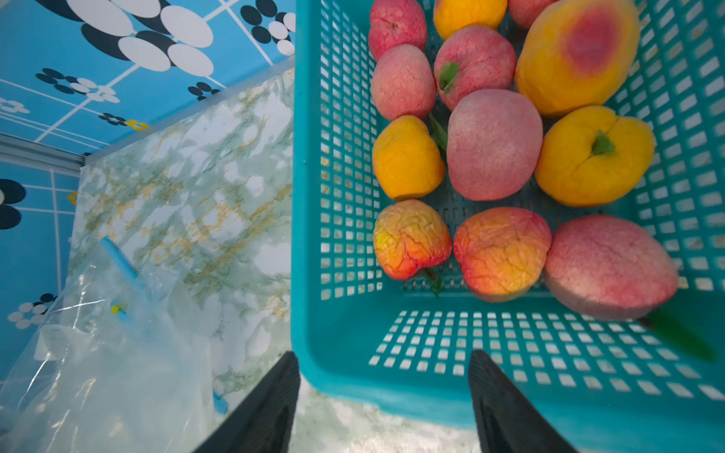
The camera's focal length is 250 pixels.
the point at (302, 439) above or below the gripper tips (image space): below
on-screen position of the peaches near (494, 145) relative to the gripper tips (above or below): above
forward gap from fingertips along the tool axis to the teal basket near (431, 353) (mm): 42
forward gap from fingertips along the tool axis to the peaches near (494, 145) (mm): 116
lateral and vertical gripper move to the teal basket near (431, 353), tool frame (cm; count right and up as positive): 3, -5
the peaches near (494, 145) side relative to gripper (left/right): right
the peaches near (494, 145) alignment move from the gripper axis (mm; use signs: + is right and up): 79, 54
